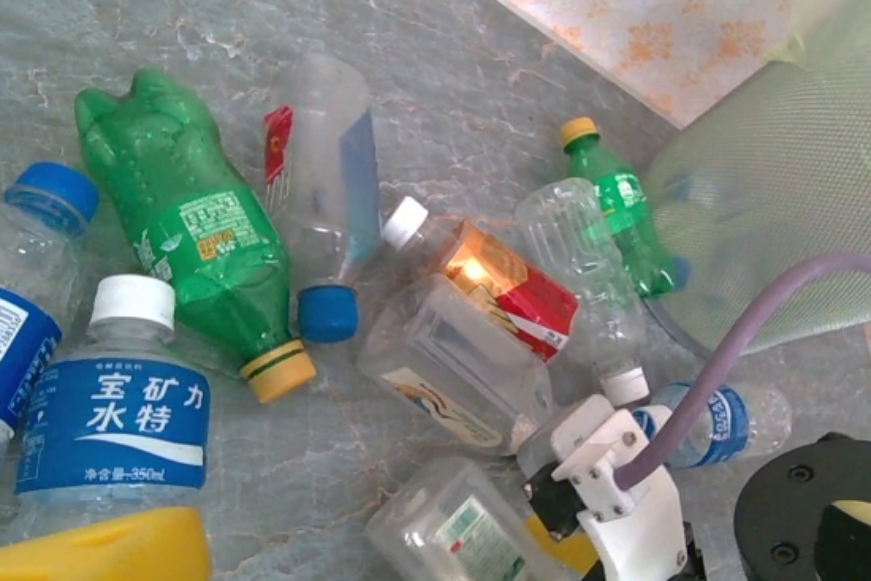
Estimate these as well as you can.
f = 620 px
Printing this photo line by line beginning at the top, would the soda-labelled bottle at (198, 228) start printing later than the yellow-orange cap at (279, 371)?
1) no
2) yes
1)
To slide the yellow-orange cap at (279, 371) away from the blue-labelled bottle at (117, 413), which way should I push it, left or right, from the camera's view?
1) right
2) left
1)
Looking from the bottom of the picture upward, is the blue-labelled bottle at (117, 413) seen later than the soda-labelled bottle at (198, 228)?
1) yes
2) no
2)
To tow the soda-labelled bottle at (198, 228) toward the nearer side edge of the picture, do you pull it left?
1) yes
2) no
1)
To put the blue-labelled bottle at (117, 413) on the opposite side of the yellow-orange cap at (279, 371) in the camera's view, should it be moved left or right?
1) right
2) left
1)
